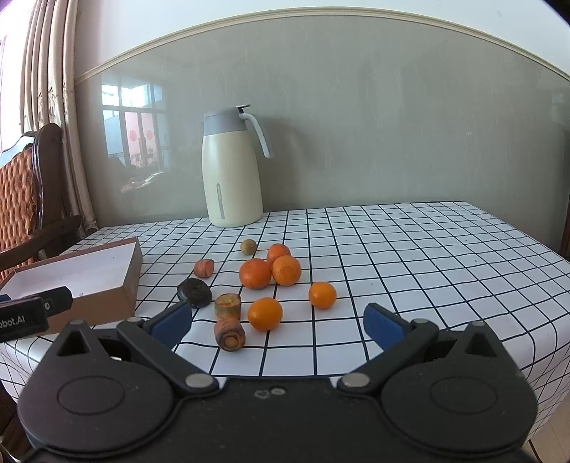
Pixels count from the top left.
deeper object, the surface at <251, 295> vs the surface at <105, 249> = surface at <105, 249>
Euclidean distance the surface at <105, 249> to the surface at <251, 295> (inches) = 13
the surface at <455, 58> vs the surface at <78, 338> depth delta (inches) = 17
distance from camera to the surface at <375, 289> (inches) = 12
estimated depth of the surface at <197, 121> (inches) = 25
